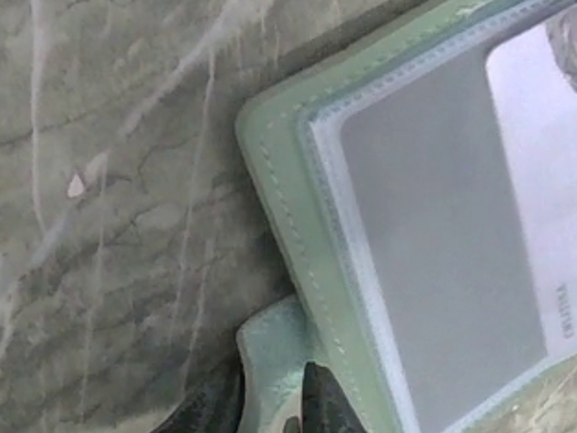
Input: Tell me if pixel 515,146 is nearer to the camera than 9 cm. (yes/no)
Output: no
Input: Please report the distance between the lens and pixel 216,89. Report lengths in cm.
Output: 12.3 cm
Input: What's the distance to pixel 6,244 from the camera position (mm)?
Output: 117 mm
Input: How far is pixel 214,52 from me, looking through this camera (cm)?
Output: 12.0 cm
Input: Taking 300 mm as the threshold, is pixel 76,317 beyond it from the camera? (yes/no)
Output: no
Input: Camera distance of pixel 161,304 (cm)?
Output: 13.6 cm
